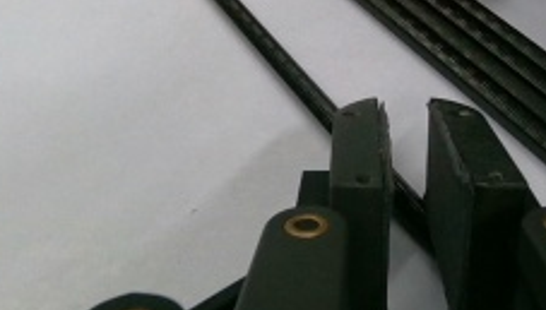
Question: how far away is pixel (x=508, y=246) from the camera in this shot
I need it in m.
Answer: 0.072 meters

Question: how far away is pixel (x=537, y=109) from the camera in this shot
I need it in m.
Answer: 0.112 meters

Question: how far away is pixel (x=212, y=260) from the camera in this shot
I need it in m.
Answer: 0.113 meters

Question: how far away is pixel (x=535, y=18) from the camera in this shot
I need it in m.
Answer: 0.127 meters

